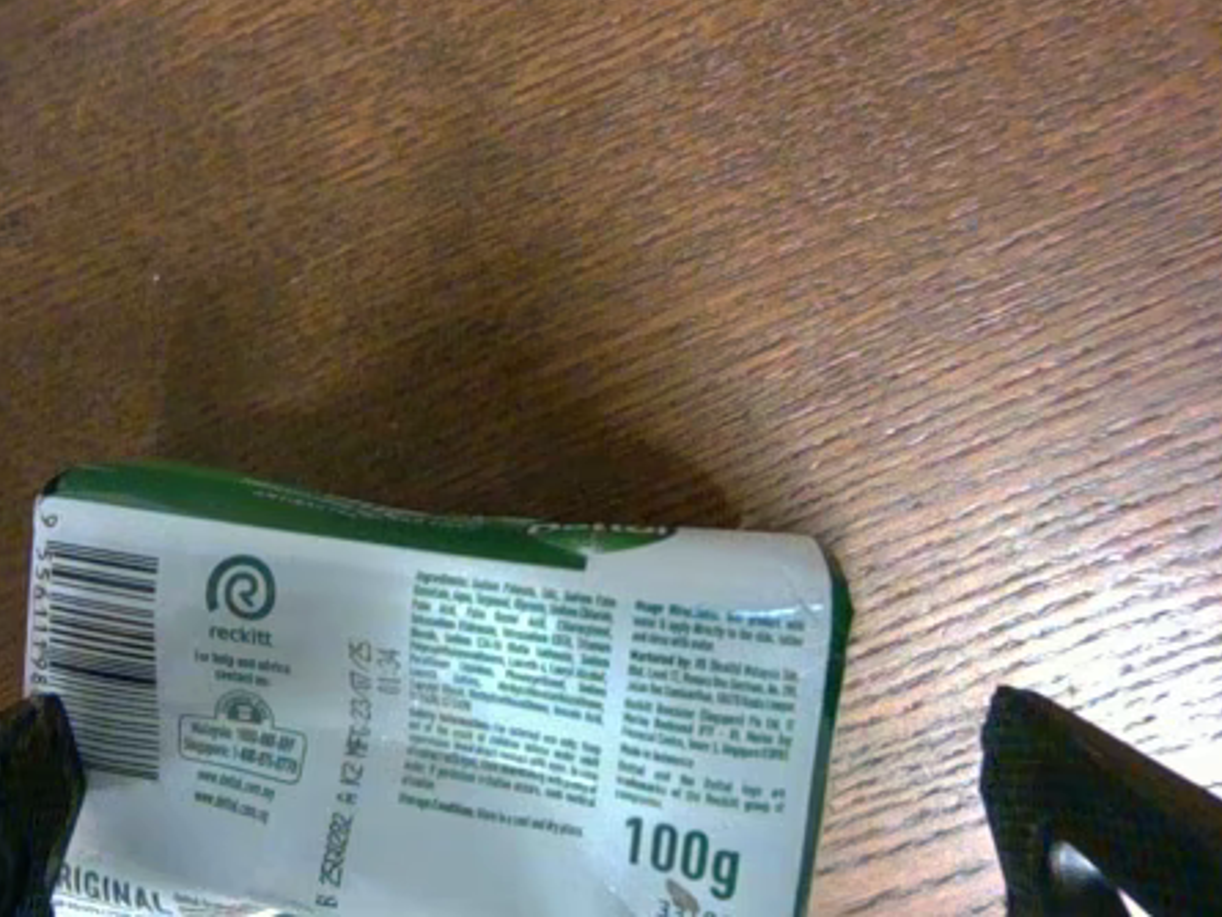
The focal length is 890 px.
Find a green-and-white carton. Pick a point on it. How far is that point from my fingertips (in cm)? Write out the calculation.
Where the fingertips would meet: at (506, 747), depth ≈ 9.5 cm
Green-and-white carton: at (427, 712), depth ≈ 8.9 cm
Forward = object depth − fingertip depth = 8.9 − 9.5 = -0.6 cm
Right of the fingertips ≈ -0.8 cm
Down from the fingertips ≈ -0.6 cm
Total distance = √(forward² + right² + down²) = √((-0.6)² + (-0.8)² + (-0.6)²) = 1.2 cm
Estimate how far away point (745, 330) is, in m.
0.113
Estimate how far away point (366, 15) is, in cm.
11.1
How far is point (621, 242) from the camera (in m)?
0.112
